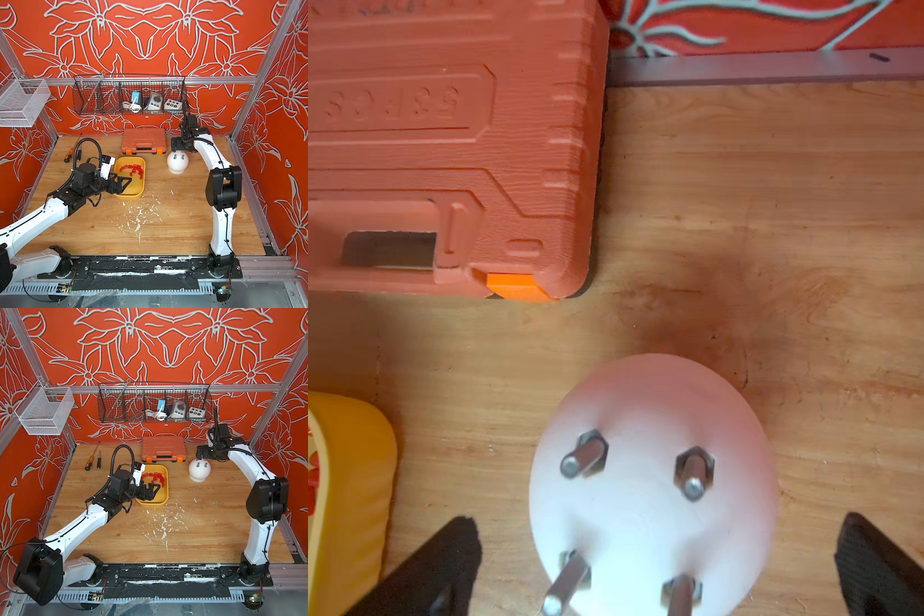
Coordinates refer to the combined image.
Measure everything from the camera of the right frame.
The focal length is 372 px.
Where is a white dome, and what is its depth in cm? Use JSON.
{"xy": [644, 533], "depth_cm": 13.8}
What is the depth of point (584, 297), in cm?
27.0
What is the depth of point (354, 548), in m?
0.232
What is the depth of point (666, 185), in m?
0.272
